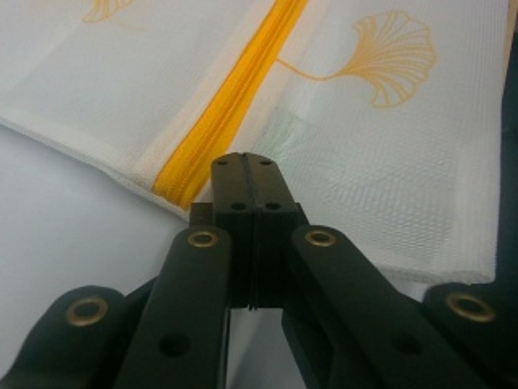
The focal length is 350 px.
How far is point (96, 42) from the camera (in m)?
0.141
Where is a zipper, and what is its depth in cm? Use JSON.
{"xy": [232, 104], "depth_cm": 13.0}
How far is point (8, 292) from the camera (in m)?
0.097
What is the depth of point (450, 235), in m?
0.097
